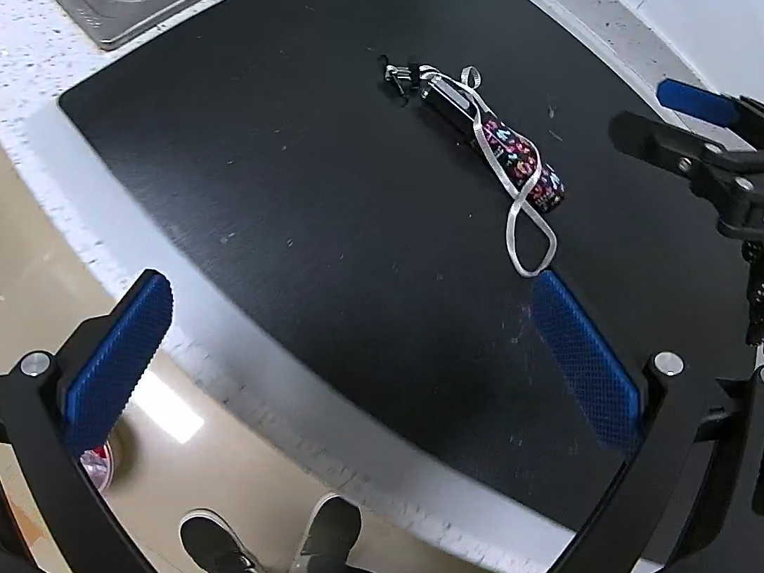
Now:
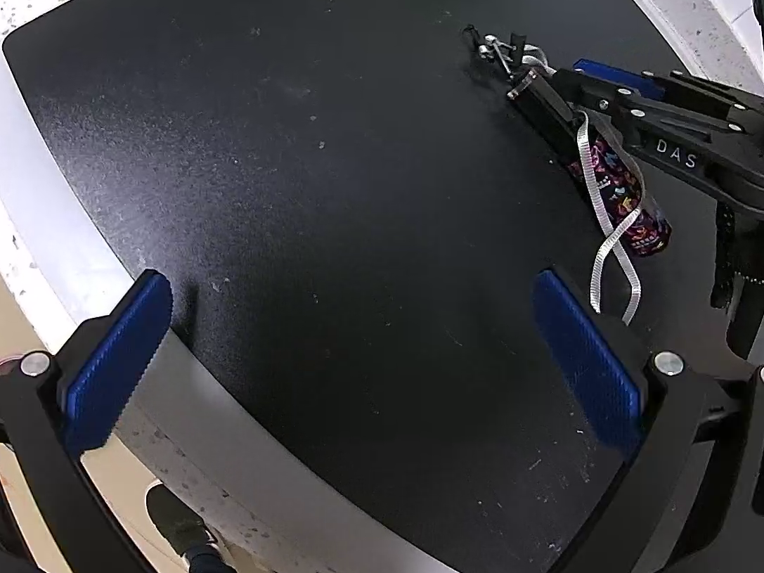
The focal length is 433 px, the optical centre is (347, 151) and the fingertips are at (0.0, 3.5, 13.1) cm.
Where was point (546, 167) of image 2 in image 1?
[460, 149]
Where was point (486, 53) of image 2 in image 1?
[396, 75]
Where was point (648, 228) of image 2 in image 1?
[543, 186]
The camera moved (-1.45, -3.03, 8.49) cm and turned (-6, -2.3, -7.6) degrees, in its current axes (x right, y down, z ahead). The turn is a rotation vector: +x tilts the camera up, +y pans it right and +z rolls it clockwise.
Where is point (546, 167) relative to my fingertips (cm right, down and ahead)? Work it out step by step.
Same point in image 1: (460, 149)
Lens distortion: too large to triangulate
Depth by eye ≈ 20.5 cm
Right of the camera ≈ 10.2 cm
Down from the camera ≈ 0.8 cm
From the fingertips = (right, down, depth) - fingertips = (10.2, 0.8, 20.5) - (0.0, 3.5, 13.1) = (10.2, -2.7, 7.4) cm
Between the fingers? no
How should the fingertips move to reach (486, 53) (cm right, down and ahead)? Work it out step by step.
Same point in image 1: (396, 75)
Lens distortion: too large to triangulate
Depth by eye ≈ 21.4 cm
Right of the camera ≈ 7.3 cm
Down from the camera ≈ -5.1 cm
From the fingertips = (right, down, depth) - fingertips = (7.3, -5.1, 21.4) - (0.0, 3.5, 13.1) = (7.3, -8.6, 8.3) cm
Between the fingers? no
